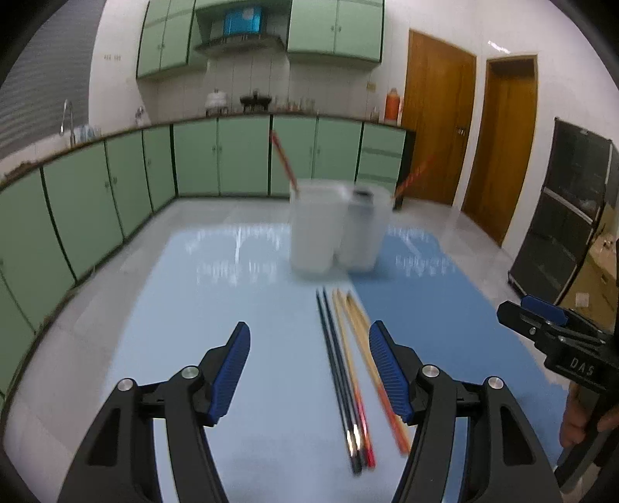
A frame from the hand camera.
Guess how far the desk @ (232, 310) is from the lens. Around 291 millimeters.
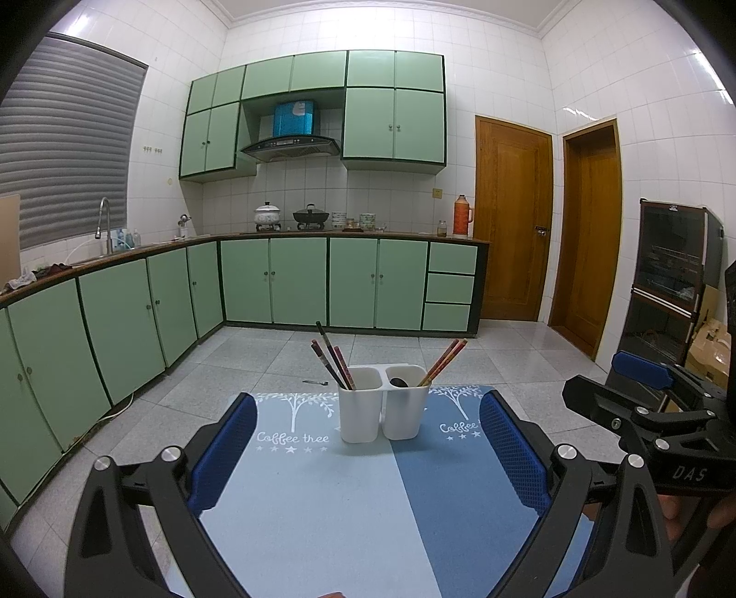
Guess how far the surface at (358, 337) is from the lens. Around 2180 millimeters.
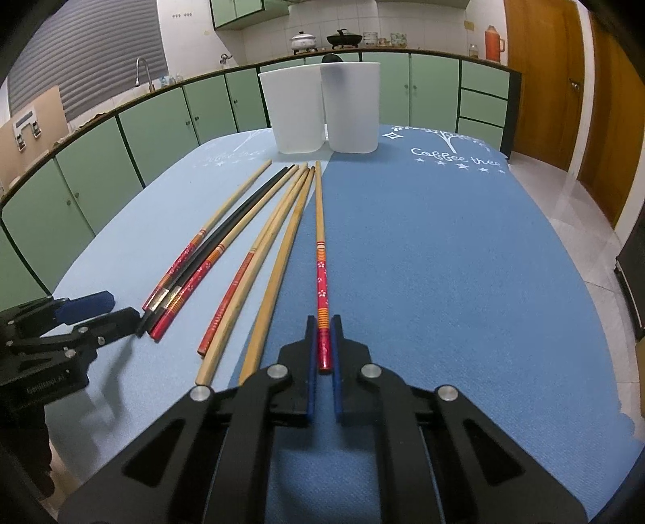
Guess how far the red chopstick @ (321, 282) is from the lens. Around 148 millimeters.
